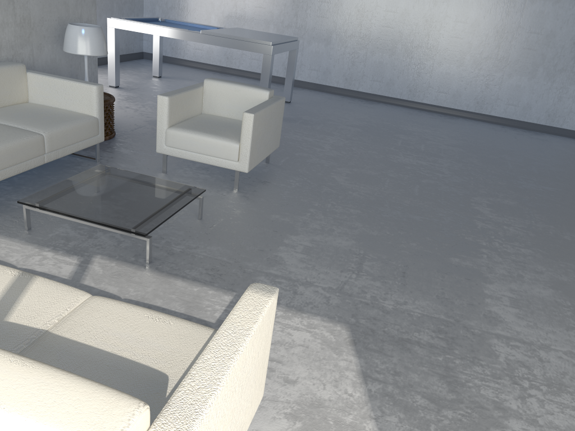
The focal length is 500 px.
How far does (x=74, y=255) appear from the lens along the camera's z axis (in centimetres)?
261

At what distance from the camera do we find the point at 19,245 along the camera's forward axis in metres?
2.63

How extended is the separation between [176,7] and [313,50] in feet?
7.80

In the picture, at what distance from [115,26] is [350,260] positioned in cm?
461

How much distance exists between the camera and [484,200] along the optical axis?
13.9ft

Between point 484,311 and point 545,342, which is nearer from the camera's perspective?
point 545,342

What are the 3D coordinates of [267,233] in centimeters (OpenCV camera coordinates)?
(-13, 11, 314)

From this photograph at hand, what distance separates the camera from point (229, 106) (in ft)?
13.5

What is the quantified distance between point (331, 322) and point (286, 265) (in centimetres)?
54

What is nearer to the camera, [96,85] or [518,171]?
[96,85]

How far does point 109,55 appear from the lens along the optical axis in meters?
6.12

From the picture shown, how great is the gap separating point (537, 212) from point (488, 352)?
7.37 feet

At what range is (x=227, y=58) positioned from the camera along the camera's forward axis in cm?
820

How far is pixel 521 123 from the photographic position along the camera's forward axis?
24.0 ft

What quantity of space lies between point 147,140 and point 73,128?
3.57ft

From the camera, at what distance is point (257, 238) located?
121 inches

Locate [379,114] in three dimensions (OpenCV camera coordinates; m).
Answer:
(1.29, -1.40, 6.93)

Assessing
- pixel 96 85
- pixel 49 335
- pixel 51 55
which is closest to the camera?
pixel 49 335

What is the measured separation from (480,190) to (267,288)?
3.52 m

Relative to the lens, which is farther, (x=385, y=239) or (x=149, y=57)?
(x=149, y=57)

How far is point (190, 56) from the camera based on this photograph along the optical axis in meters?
8.36

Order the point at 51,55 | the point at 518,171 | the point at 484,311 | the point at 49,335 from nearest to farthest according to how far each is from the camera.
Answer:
the point at 49,335, the point at 484,311, the point at 51,55, the point at 518,171

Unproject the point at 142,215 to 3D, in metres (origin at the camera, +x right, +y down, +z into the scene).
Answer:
(-0.79, 0.00, 2.71)
